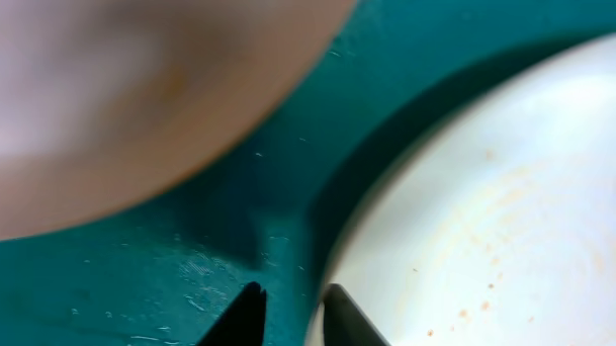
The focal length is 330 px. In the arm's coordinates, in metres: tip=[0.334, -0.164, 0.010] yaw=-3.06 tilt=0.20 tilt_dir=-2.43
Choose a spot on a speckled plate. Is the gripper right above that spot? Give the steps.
Speckled plate: at (472, 266)
Going straight down, the gripper lands at: (284, 268)
Error right in the picture ≈ 0.068 m
Error up in the picture ≈ -0.004 m
Picture right, in the arm's axes = (cos(yaw), sin(yaw)) = (cos(-3.06), sin(-3.06)) = (-0.997, -0.082)
Picture up, in the arm's axes = (-sin(yaw), cos(yaw)) = (0.082, -0.997)
Move = error right × picture right + error up × picture up = 0.068 × (-0.997, -0.082) + (-0.004) × (0.082, -0.997) = (-0.068, -0.002) m
Goal = tip + move = (0.334, -0.164) + (-0.068, -0.002) = (0.266, -0.166) m
Length of the move = √((-0.068)² + (-0.002)²) = 0.068 m
Lined up (within 0.02 m)? 0.068 ≥ 0.02, so no
